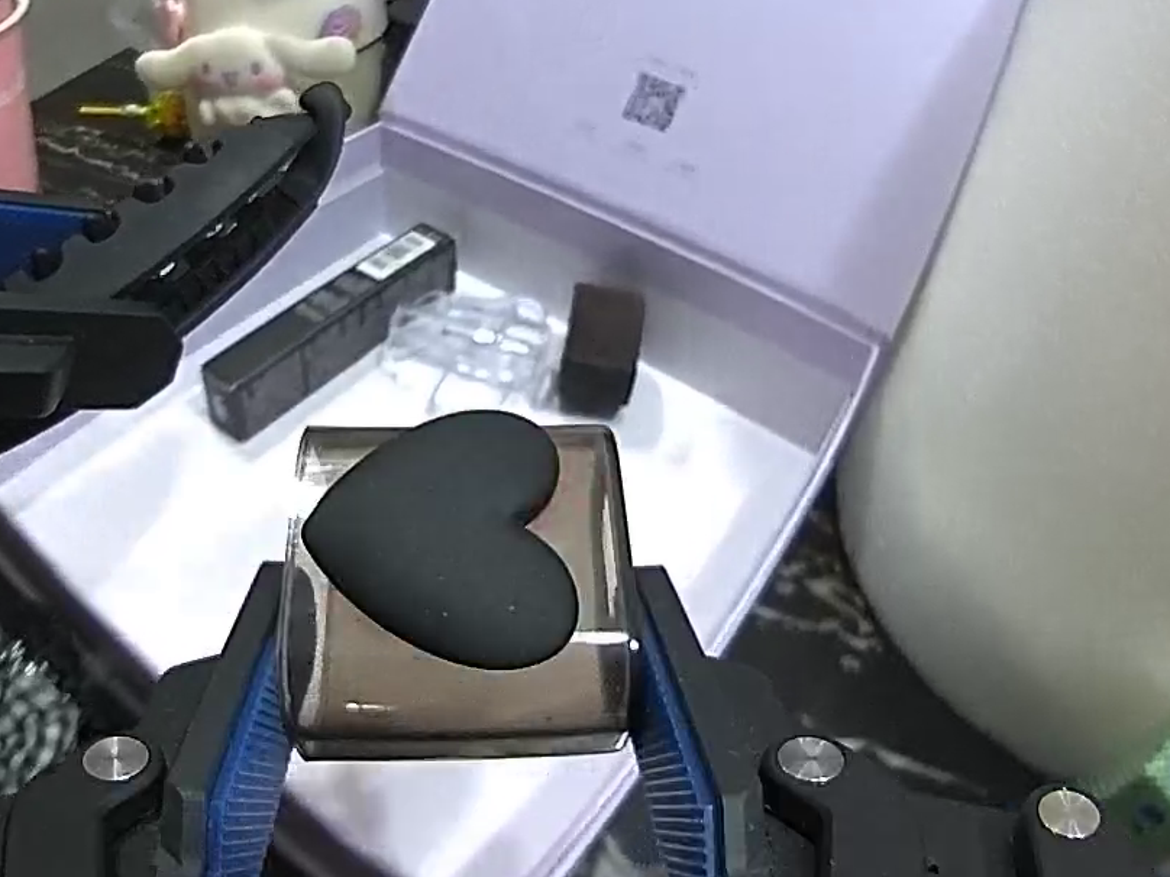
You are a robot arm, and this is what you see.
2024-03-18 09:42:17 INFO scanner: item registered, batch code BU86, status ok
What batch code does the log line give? BU86
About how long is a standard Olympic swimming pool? An Olympic swimming pool is 50 metres long.
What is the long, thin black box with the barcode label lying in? It is lying inside the open pale purple box.
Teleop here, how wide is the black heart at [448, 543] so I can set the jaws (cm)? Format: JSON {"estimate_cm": 2.6}
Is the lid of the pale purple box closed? No, the lid is open.
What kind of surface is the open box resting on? A dark, marble-patterned surface
